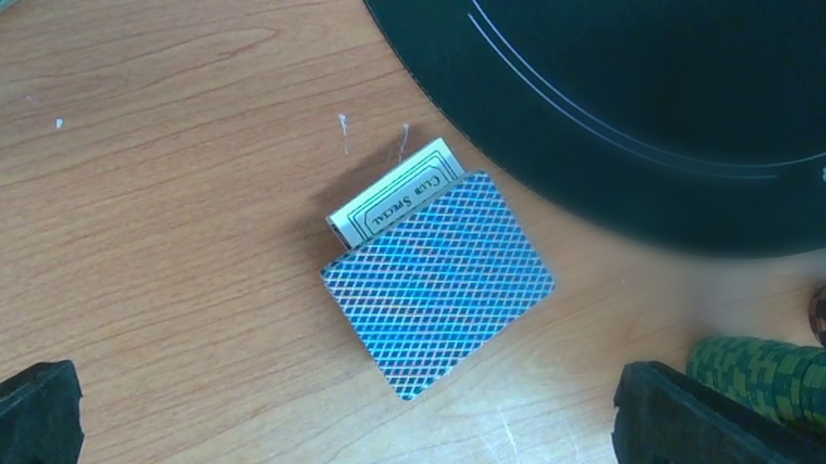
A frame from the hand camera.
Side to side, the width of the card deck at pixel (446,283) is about 84 mm.
